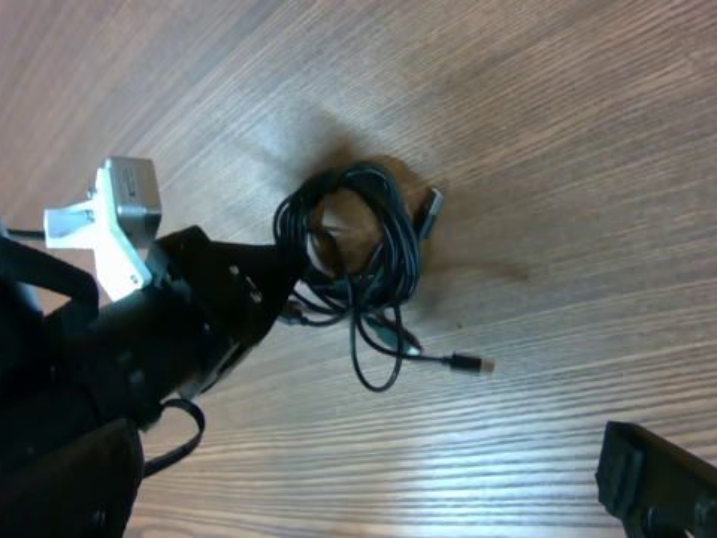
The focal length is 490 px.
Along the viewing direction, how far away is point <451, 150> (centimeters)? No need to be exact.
Roughly 28 cm from the viewpoint.
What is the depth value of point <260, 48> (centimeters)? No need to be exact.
Looks like 33 cm.
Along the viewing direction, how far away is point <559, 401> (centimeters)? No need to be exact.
Estimated at 28 cm.
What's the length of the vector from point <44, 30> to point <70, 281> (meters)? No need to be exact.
Roughly 0.38 m.
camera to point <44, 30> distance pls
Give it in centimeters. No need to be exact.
Roughly 46 cm from the viewpoint.
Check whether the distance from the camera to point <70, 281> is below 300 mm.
Yes
